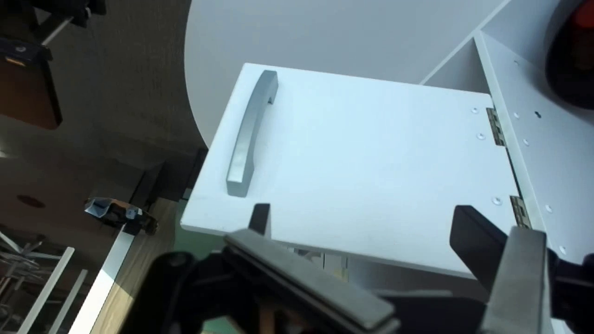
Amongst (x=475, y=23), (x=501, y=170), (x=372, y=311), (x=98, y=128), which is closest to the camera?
(x=372, y=311)

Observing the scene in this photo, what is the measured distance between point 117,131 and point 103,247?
91.05 inches

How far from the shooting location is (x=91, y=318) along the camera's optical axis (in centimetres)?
206.7

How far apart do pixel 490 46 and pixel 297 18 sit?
25.3cm

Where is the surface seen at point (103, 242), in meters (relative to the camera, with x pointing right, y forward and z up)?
(-2.096, 3.659, -0.791)

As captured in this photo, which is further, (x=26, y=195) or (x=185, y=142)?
(x=26, y=195)

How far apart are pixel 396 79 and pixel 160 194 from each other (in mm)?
2356

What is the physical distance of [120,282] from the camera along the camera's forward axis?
7.239 feet

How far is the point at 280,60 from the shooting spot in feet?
1.787

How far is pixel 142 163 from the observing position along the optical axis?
229.2 cm

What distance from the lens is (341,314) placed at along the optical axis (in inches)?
2.99

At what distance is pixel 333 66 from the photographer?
538 millimetres

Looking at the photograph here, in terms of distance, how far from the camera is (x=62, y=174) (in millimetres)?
2579

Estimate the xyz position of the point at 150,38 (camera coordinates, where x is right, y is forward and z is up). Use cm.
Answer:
(-63.7, 146.8, 56.1)

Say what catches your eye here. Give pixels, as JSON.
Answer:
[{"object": "satin handle", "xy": [249, 134]}, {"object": "small door", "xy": [371, 153]}]

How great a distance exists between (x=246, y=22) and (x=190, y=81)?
0.169 meters

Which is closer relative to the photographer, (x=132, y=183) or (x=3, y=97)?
(x=3, y=97)

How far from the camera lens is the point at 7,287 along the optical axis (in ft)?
14.149
